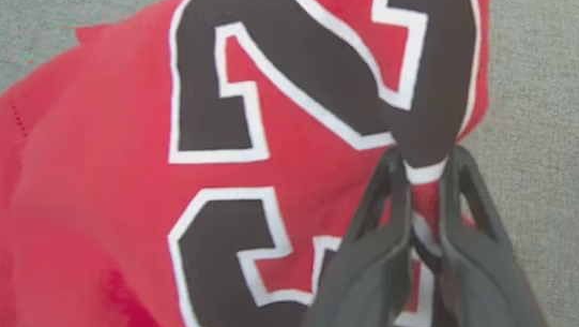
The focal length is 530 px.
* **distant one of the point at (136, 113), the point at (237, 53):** the point at (136, 113)
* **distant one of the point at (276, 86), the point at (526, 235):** the point at (526, 235)
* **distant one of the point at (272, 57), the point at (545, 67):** the point at (545, 67)
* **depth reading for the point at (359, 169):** 106 mm
